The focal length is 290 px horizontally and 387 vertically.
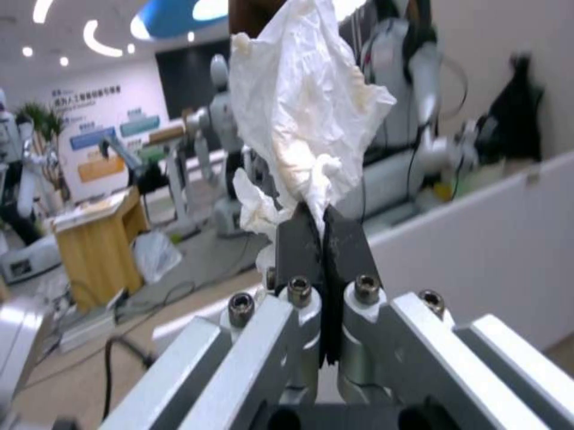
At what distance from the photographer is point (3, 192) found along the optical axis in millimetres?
2375

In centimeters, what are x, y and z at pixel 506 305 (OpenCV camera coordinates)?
(55.0, 16.9, 73.4)

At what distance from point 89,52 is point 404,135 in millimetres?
6076

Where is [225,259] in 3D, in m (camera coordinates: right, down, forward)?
(-0.405, 0.209, 1.885)

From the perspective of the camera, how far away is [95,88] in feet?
17.536

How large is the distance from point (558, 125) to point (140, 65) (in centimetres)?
583.6

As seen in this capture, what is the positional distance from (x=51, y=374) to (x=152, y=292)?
52.8 cm

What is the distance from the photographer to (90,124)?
5351 mm

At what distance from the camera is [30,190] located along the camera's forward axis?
2.513 meters

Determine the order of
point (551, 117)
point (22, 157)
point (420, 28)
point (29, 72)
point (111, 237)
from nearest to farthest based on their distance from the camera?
1. point (420, 28)
2. point (551, 117)
3. point (111, 237)
4. point (22, 157)
5. point (29, 72)

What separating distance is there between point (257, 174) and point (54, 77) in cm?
537.4

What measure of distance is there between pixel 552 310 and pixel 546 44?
1.114 m

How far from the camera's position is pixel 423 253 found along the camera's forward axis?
643mm

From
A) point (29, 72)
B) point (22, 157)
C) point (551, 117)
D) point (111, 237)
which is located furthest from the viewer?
point (29, 72)

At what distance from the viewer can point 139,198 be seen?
2.144m

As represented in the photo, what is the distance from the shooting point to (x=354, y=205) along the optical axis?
1178mm

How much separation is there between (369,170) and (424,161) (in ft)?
0.732

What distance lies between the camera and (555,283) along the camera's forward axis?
0.773m

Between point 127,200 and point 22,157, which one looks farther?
point 22,157

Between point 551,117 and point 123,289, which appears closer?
point 551,117

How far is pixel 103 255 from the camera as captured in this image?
5.624 feet

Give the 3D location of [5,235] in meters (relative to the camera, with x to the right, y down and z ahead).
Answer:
(-2.365, 0.117, 2.435)

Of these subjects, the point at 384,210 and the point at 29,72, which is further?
the point at 29,72
